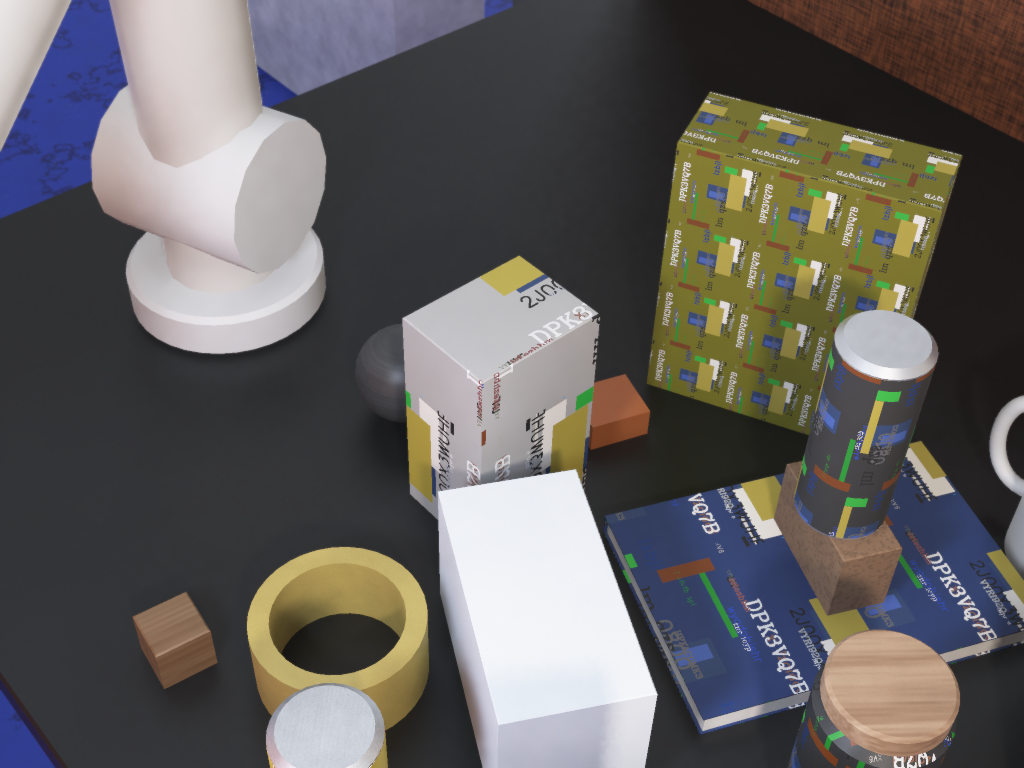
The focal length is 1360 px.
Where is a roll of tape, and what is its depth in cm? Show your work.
Pixel: (340, 593)
Edge pixels: (247, 622), (428, 646)
Size in pixels = √((428 - 247)² + (646 - 622)²) = 183 px
Actual size ≈ 10.1 cm
Distance from the camera = focal length · actual size / size in pixels = 1360 · 10.1 / 183 = 75.1 cm
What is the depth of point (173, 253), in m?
0.961
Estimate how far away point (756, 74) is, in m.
1.266
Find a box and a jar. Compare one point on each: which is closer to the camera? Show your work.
Box: at (785, 251), depth ≈ 84.1 cm
Jar: at (878, 706), depth ≈ 62.4 cm
Compare the depths: 62.4 < 84.1
Answer: jar
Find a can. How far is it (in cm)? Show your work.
Pixel: (864, 422)
Edge pixels: (815, 411), (911, 438)
Size in pixels = √((911 - 815)² + (438 - 411)²) = 100 px
Actual size ≈ 5.1 cm
Distance from the camera = focal length · actual size / size in pixels = 1360 · 5.1 / 100 = 69.4 cm
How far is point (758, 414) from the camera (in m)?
0.938
